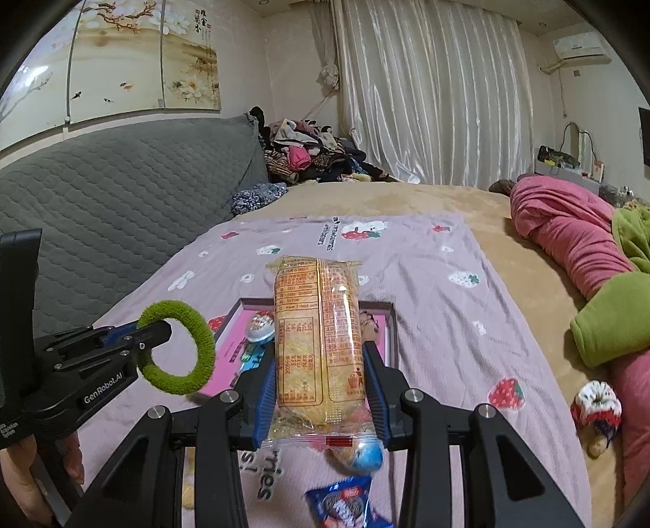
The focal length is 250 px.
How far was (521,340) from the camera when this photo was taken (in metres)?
0.33

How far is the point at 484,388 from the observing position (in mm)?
278

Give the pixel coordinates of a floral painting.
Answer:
[121,65]

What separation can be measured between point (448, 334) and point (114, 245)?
0.94m

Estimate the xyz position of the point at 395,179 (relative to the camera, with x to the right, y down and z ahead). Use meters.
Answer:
(0.651, -0.943, 2.051)

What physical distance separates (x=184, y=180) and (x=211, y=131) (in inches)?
17.45

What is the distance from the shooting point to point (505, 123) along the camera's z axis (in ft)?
5.61

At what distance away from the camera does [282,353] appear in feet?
0.34

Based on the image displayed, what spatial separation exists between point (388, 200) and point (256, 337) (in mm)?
949

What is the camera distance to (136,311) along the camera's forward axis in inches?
20.09

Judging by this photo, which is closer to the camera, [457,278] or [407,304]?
[407,304]

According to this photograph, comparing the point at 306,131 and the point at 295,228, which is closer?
the point at 295,228

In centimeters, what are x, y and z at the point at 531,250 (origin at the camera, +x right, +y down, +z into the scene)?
(67.1, -10.6, 58.9)

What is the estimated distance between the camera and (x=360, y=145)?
2165 mm

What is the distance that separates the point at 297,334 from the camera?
0.350 feet

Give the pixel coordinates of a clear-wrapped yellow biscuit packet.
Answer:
(317,337)

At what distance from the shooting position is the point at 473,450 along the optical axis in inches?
2.00

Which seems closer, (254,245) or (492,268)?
(492,268)

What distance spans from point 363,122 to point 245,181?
4.849 ft
